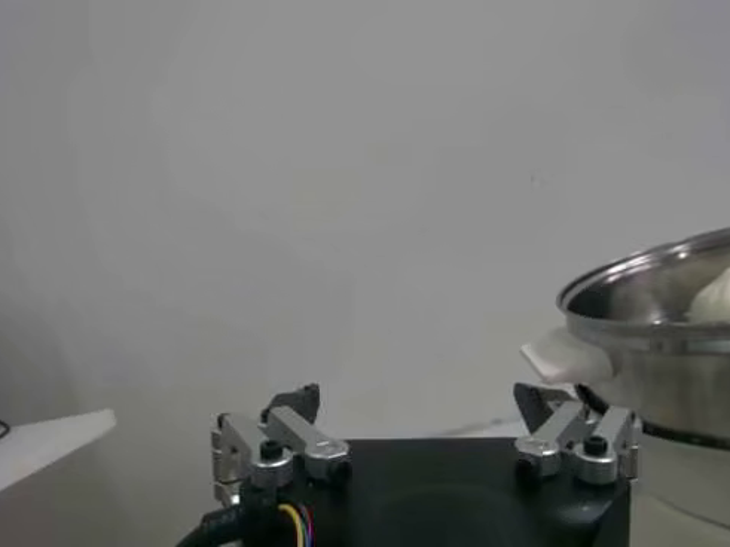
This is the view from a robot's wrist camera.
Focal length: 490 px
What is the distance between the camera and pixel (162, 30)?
682 millimetres
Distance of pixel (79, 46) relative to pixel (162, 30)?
122 millimetres
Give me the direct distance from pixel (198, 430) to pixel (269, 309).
223 millimetres
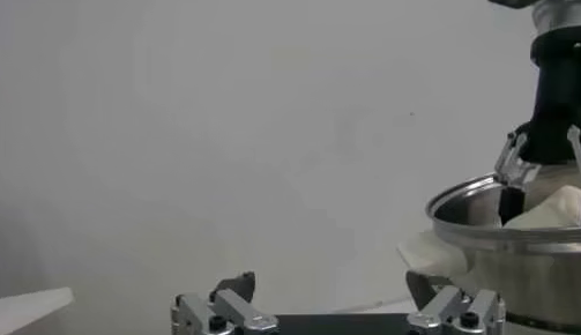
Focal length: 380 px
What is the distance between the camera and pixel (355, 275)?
688 millimetres
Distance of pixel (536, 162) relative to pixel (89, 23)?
721 millimetres
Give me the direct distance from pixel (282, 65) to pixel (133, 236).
416 millimetres
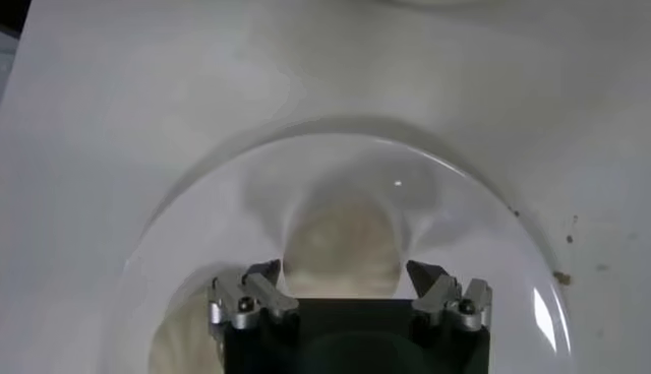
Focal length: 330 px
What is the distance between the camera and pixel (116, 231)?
244 millimetres
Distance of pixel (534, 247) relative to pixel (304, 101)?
197 millimetres
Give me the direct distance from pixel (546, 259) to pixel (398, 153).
137 millimetres
